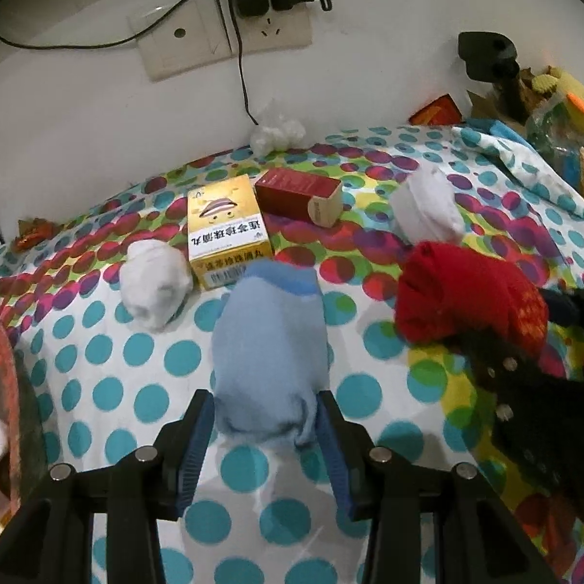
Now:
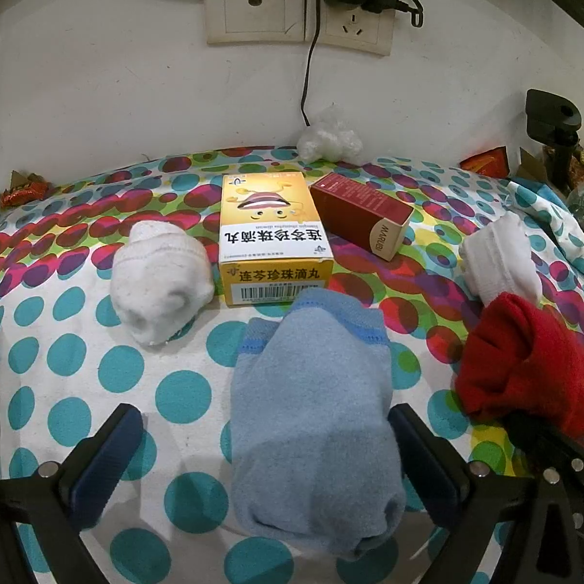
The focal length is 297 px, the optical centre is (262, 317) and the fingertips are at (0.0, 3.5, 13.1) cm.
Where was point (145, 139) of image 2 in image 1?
[124, 167]
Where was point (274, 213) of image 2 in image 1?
[225, 215]
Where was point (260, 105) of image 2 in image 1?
[211, 117]
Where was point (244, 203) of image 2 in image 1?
[203, 212]
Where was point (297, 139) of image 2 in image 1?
[249, 139]
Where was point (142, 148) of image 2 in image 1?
[124, 176]
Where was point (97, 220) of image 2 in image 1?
[101, 246]
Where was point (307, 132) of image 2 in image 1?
[255, 131]
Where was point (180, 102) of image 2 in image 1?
[144, 132]
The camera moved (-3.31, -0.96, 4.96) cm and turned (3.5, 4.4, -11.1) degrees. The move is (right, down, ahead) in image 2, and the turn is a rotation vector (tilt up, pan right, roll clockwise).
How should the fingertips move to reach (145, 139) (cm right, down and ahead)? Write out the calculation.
Same point in image 1: (124, 167)
Lens distortion: large, but it has little effect on this depth
Corrected for the turn = (124, 167) rotated by (-3.5, -4.4, 11.1) degrees = (131, 159)
Shift in y = 159 - 139 = 20 px
Pixels from centre = 159 - 317 = -158 px
Depth = (focal length * move down - pixels from centre * move ahead) / shift = (297 * (-0.96) - (-158) * 4.96) / 20 = (-285.12 - (-783.68)) / 20 = 498.56 / 20 = 24.9 cm
Right of the camera ~ -12.1 cm
Down from the camera ~ -18.4 cm
Offset = (right, down, depth) - fingertips = (-12.1, -18.4, 24.9) - (0.0, 3.5, 13.1) = (-12.1, -21.9, 11.8) cm
Between the fingers? no
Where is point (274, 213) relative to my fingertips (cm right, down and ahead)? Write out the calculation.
Same point in image 1: (225, 215)
Lens distortion: small
Corrected for the turn = (225, 215) rotated by (-3.5, -4.4, 11.1) degrees = (221, 227)
Shift in x = 221 - 274 = -53 px
Pixels from centre = 221 - 262 = -41 px
Depth = (focal length * move right - pixels from centre * move ahead) / shift = (297 * (-3.31) - (-41) * 4.96) / (-53) = (-983.07 - (-203.36)) / (-53) = -779.71 / (-53) = 14.7 cm
Right of the camera ~ 0.6 cm
Down from the camera ~ -5.4 cm
Offset = (right, down, depth) - fingertips = (0.6, -5.4, 14.7) - (0.0, 3.5, 13.1) = (0.6, -8.9, 1.6) cm
Between the fingers? no
